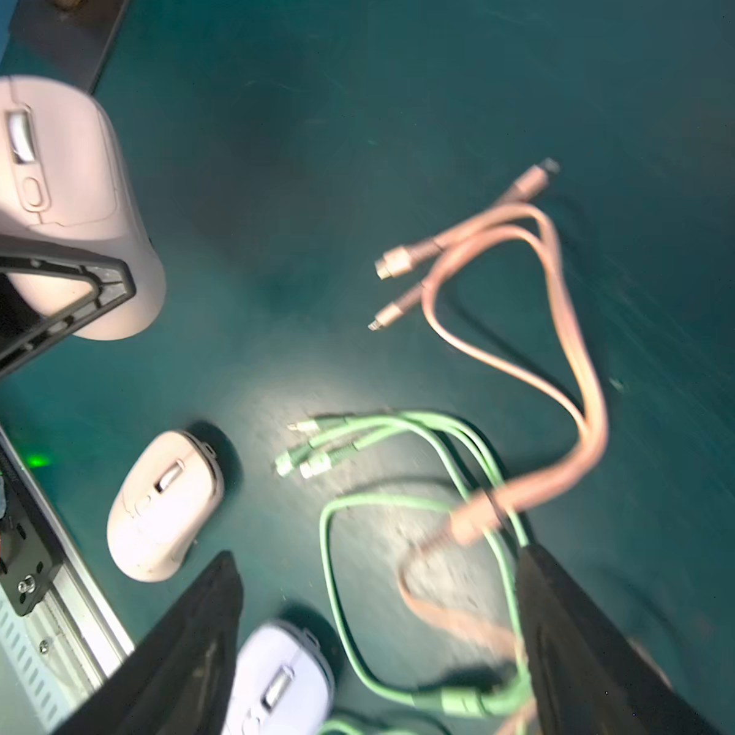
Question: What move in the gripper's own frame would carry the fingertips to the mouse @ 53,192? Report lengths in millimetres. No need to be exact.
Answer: left by 121, up by 66 and forward by 99

